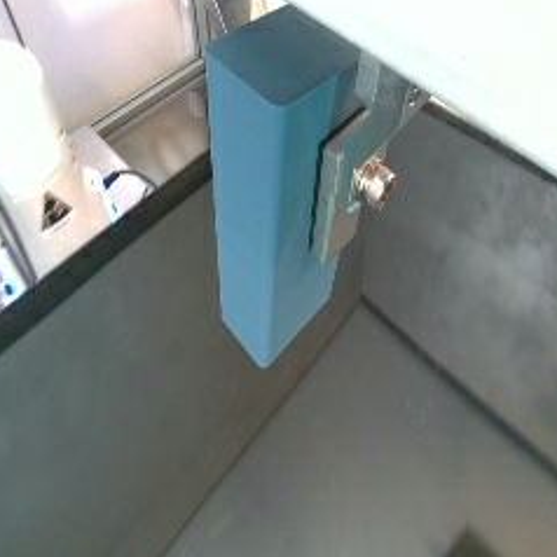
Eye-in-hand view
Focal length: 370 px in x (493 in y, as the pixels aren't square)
**Question:** Can you tell how far the spot at (x=141, y=555) is from the camera?
A. 20.2 cm
B. 11.7 cm
C. 35.0 cm
**Answer:** C.

**Question:** Tell me if the spot at (x=506, y=441) is nearer to the camera than 18 cm.
A. No
B. Yes
**Answer:** A.

**Question:** Could you estimate how far the spot at (x=62, y=78) is from the camera?
A. 72.9 cm
B. 39.5 cm
C. 248.4 cm
D. 134.5 cm
**Answer:** A.

**Question:** What is the distance between the camera and the spot at (x=347, y=321)?
A. 101.3 cm
B. 50.0 cm
C. 416.0 cm
D. 205.3 cm
**Answer:** B.

**Question:** Work out how much farther the spot at (x=352, y=382) lies from the camera than the spot at (x=64, y=546) does.
A. 14.5 cm
B. 7.4 cm
**Answer:** A.

**Question:** What distance separates the spot at (x=462, y=150) from the camera?
A. 45.3 cm
B. 98.6 cm
**Answer:** A.

